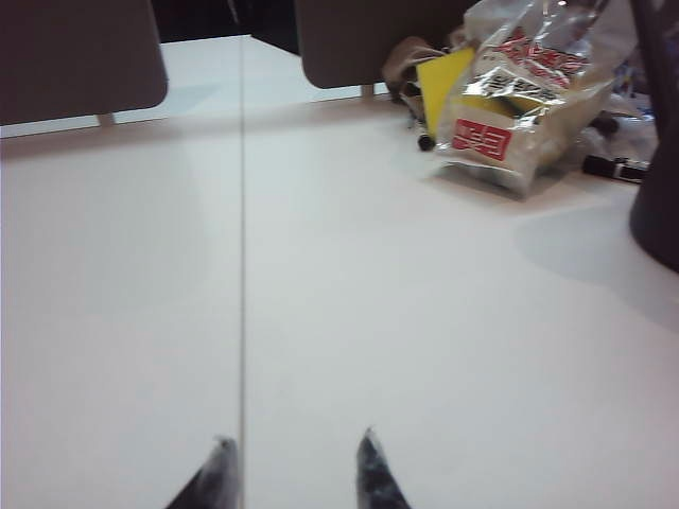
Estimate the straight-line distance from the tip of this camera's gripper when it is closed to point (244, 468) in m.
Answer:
0.165

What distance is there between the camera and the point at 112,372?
0.302 meters

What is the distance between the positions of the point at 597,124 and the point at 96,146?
62.1cm

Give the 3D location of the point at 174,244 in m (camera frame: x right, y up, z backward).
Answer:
(-0.151, 0.008, -0.427)

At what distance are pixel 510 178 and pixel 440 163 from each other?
4.09 inches

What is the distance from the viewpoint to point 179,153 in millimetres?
621

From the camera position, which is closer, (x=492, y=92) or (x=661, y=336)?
(x=661, y=336)

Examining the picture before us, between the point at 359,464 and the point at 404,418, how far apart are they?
0.118 ft

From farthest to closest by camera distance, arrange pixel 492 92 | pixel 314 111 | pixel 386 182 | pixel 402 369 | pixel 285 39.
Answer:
1. pixel 285 39
2. pixel 314 111
3. pixel 386 182
4. pixel 492 92
5. pixel 402 369

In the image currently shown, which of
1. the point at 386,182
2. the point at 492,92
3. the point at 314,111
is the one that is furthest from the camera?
the point at 314,111

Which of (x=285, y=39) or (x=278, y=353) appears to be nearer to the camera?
(x=278, y=353)

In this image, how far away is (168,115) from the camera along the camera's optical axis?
2.501 ft

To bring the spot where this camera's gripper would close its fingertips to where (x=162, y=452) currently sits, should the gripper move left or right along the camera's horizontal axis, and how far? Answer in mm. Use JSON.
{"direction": "left", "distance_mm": 86}

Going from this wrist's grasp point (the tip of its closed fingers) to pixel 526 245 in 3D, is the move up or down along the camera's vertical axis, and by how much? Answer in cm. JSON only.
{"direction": "up", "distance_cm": 4.3}

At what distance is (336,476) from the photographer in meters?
0.233

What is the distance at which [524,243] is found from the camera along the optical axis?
15.54 inches

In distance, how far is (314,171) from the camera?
545mm

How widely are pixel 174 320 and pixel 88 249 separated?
0.489ft

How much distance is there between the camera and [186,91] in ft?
2.885

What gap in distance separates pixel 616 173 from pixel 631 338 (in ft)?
0.805

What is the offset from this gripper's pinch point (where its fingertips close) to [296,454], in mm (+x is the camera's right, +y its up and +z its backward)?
(-16, -65, -149)

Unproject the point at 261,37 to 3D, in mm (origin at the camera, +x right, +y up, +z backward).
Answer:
(-226, 579, -1302)

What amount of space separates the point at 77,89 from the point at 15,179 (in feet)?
0.614

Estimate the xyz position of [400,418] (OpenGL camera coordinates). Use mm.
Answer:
(29, -89, -259)

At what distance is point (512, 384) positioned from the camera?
274 mm

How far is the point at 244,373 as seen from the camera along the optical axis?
11.54 inches

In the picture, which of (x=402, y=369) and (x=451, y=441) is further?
(x=402, y=369)
